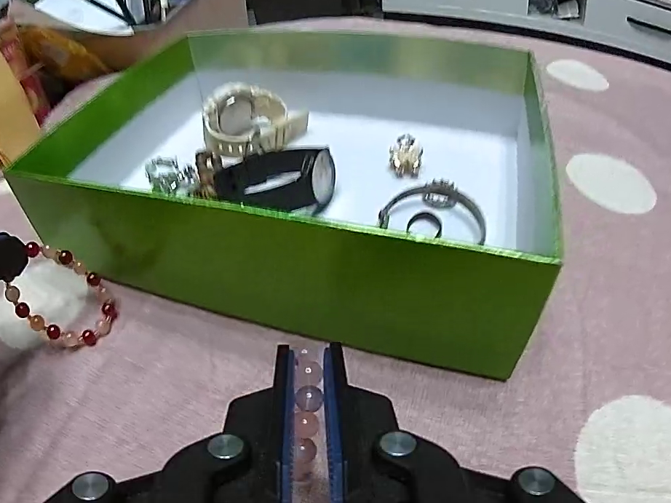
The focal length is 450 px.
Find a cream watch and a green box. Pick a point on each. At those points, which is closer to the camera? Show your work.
Cream watch: pixel (243, 107), depth ~ 32.2 cm
Green box: pixel (449, 304), depth ~ 15.1 cm
Compare the depths: 15.1 < 32.2
Answer: green box
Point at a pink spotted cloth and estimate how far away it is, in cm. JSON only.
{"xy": [667, 386], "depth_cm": 15.5}
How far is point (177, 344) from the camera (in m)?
0.21
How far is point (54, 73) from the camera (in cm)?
43.3
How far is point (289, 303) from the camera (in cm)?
18.5
